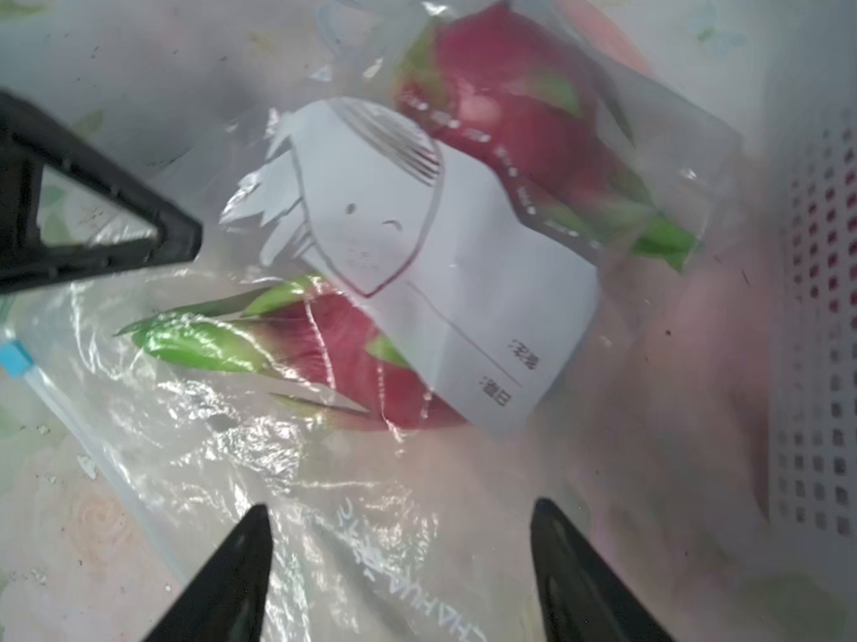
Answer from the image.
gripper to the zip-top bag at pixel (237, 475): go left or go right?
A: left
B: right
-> A
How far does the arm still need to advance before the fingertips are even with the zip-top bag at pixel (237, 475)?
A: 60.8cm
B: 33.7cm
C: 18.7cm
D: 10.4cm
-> D
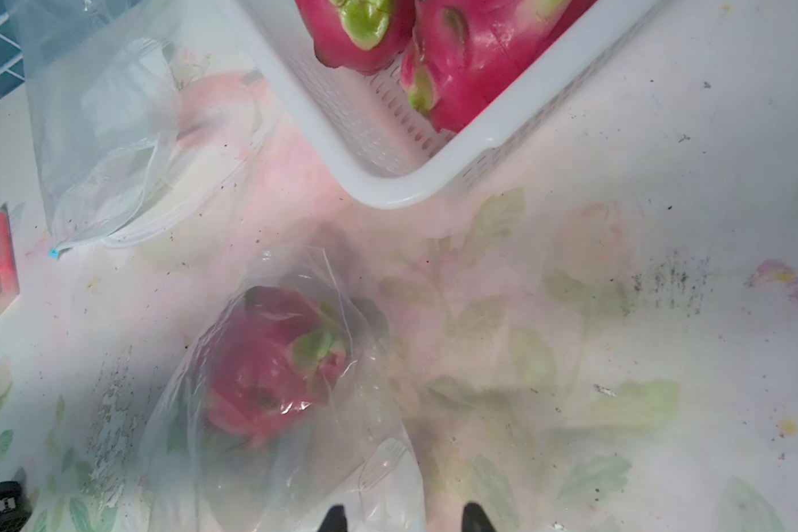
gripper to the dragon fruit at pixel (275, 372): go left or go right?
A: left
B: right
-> A
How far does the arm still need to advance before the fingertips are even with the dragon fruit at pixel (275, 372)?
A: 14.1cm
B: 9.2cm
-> A
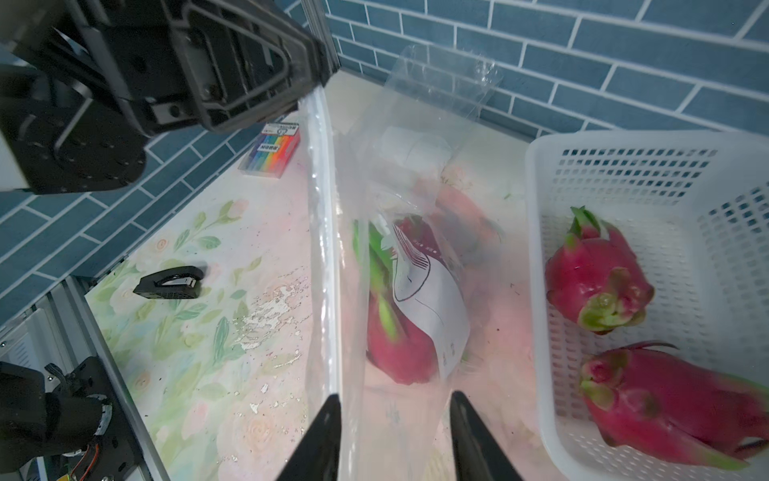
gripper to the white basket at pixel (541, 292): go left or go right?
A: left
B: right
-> B
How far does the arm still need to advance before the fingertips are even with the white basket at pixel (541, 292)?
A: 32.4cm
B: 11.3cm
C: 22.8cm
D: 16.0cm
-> D
